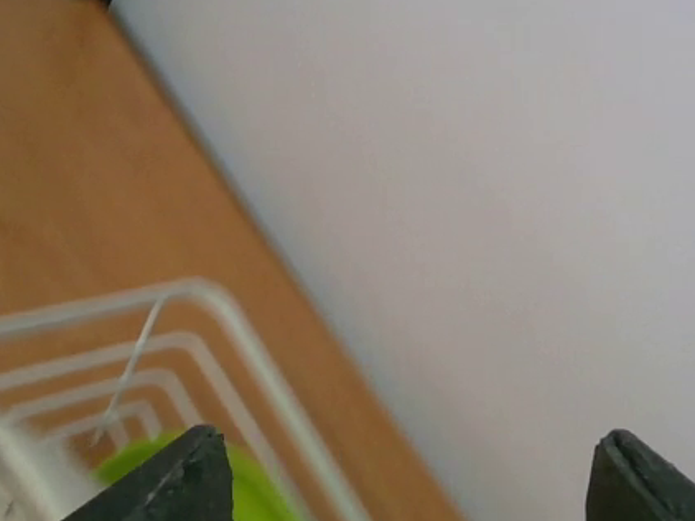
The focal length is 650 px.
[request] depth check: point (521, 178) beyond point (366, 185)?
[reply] nope
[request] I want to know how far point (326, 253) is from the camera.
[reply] The camera's distance to point (326, 253) comes out to 58.2 centimeters.
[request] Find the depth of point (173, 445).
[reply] The photo places point (173, 445) at a depth of 8.6 centimeters.
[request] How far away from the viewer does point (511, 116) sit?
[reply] The depth of point (511, 116) is 44.7 centimeters.
